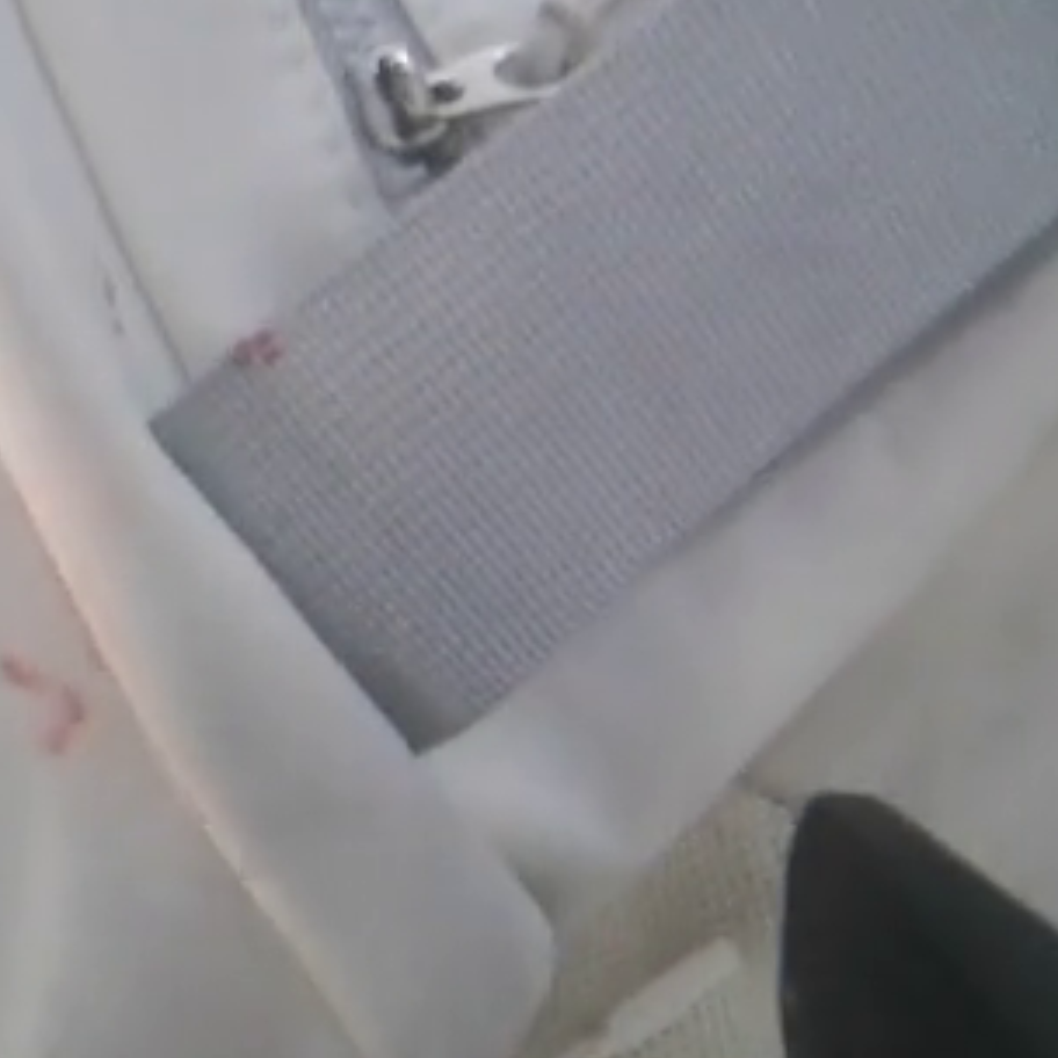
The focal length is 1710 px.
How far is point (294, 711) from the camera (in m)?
0.130
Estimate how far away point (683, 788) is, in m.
0.168
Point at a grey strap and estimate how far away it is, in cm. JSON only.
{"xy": [997, 26], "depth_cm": 14.9}
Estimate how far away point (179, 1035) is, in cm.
13.7
